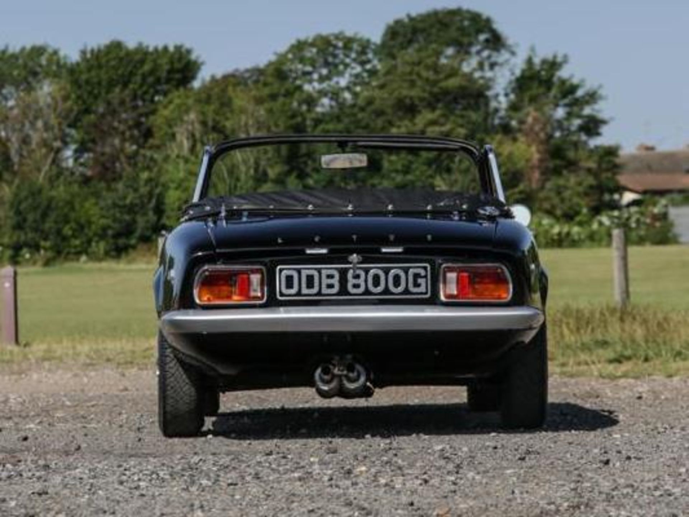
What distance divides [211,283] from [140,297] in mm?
33153

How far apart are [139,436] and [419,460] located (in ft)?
6.92

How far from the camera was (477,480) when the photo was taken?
6.03 metres

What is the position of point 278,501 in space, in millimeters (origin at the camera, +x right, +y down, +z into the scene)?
(-223, 817, 5551)

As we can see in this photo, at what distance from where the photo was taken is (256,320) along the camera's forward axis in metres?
7.32

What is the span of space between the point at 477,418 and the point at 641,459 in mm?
2543

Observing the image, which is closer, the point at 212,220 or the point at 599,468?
the point at 599,468

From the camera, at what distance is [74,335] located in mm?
22625

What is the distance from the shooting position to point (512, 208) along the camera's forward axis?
8891 mm

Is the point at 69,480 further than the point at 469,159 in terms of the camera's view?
No

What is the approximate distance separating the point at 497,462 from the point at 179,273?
71.2 inches

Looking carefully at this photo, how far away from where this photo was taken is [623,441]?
24.4ft

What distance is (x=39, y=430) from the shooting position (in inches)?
347

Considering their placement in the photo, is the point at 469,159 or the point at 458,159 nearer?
the point at 469,159

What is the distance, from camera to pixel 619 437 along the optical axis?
7684 mm

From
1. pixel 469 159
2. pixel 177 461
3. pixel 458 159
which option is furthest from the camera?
pixel 458 159

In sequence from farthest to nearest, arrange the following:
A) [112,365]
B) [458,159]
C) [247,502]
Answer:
[458,159] → [112,365] → [247,502]

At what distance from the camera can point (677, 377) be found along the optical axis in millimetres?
12312

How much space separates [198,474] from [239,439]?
1.74m

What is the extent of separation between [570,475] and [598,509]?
0.85 metres

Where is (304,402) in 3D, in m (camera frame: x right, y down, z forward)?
(-0.26, 0.93, 10.66)

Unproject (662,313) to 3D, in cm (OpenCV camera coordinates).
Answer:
(314, 55, 1634)

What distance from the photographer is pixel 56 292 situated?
4544cm
